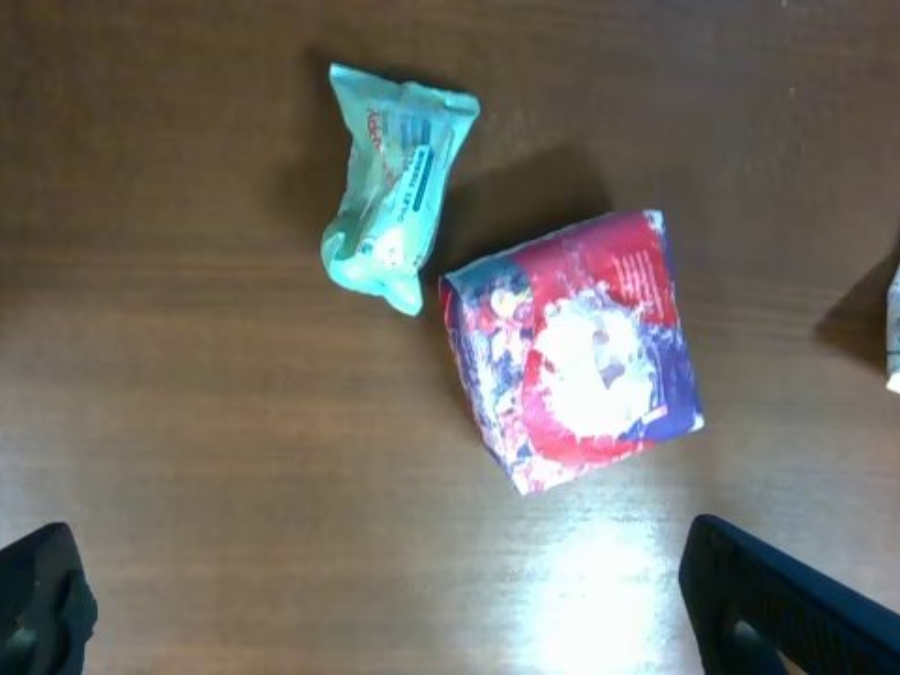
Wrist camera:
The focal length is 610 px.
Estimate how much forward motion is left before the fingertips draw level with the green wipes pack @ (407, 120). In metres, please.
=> The green wipes pack @ (407, 120): 0.260m.
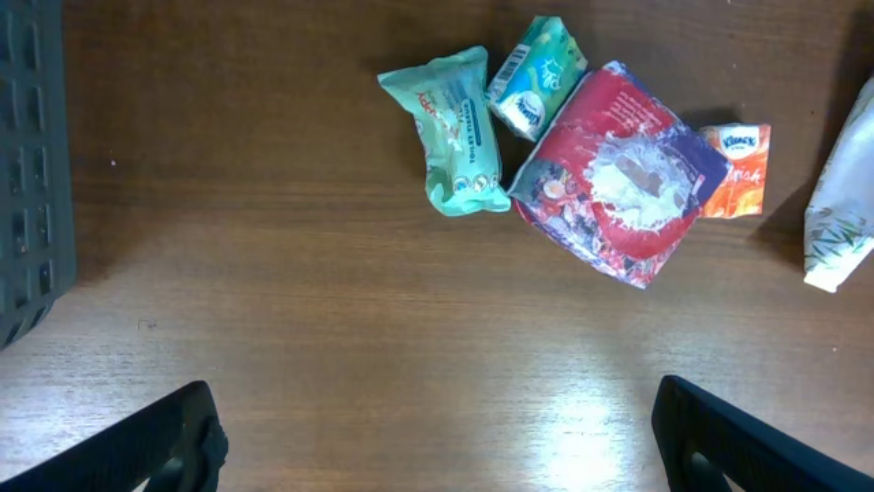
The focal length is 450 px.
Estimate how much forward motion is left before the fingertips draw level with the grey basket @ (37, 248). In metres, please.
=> The grey basket @ (37, 248): 0.183m.
